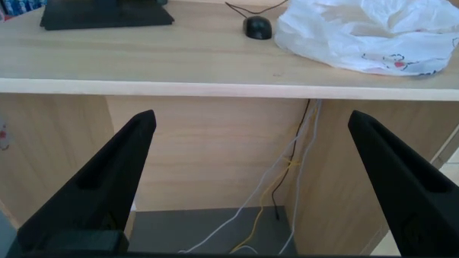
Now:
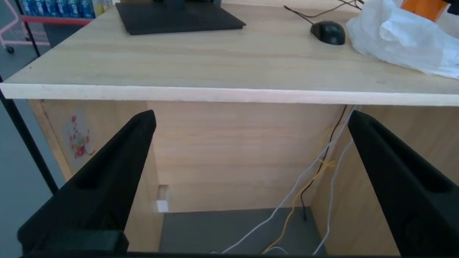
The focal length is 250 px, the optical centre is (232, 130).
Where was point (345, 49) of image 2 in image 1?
[266, 43]
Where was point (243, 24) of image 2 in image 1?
[172, 20]
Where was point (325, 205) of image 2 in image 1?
[294, 204]
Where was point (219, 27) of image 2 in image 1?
[146, 22]
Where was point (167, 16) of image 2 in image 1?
[96, 12]
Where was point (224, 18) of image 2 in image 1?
[156, 14]
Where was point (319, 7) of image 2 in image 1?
[266, 3]
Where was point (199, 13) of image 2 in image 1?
[131, 9]
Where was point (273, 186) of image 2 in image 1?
[243, 185]
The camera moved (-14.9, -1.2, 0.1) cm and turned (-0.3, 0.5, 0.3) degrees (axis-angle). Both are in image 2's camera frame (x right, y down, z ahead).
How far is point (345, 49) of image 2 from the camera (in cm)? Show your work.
In image 1: (266, 43)
Lens distortion: small
Without the rotation = (266, 43) rotated by (0.3, -0.5, -0.3) degrees = (263, 41)
Parallax in x = 263 - 345 = -82 px
Pixels from centre = 263 - 232 = 31 px
Depth = (focal length * move right - pixels from centre * move ahead) / parallax = (250 * (-14.9) - 31 * 0.1) / (-82) = (-3725 - 3.1) / (-82) = -3728.1 / (-82) = 45.5 cm
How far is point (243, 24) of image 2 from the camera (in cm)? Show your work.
In image 1: (172, 20)
Lens distortion: small
Without the rotation = (172, 20) rotated by (0.3, -0.5, -0.3) degrees = (169, 19)
Parallax in x = 169 - 243 = -74 px
Pixels from centre = 169 - 232 = -63 px
Depth = (focal length * move right - pixels from centre * move ahead) / parallax = (250 * (-14.9) - (-63) * 0.1) / (-74) = (-3725 - (-6.3)) / (-74) = -3718.7 / (-74) = 50.3 cm
